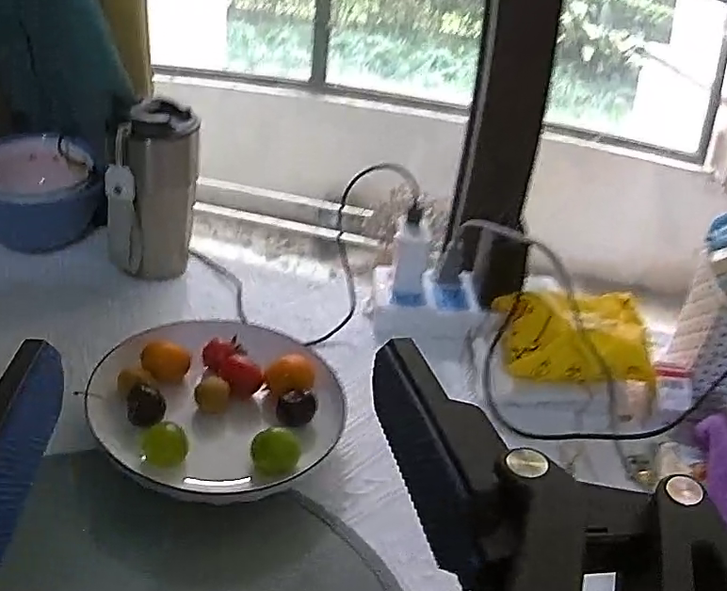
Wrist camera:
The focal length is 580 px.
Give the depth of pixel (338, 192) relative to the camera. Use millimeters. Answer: 2030 millimetres
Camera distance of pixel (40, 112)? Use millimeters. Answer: 602 millimetres
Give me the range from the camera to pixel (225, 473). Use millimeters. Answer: 357 millimetres
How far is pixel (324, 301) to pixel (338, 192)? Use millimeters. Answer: 1526 millimetres
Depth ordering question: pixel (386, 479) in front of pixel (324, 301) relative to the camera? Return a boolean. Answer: true
